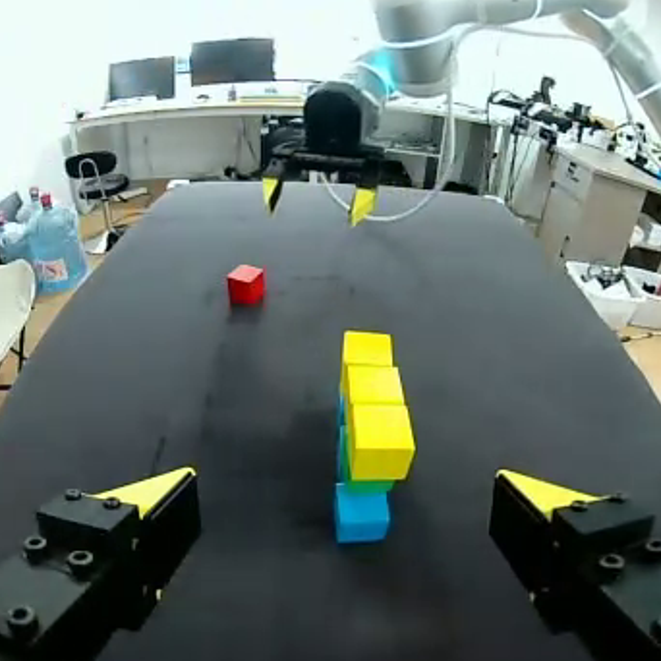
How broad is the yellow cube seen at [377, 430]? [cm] 3.3 cm.
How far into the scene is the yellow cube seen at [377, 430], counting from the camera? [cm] 20.6 cm.
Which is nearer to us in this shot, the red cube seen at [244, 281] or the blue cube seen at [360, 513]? The blue cube.
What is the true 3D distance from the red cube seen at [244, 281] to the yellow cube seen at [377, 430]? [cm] 26.8 cm.
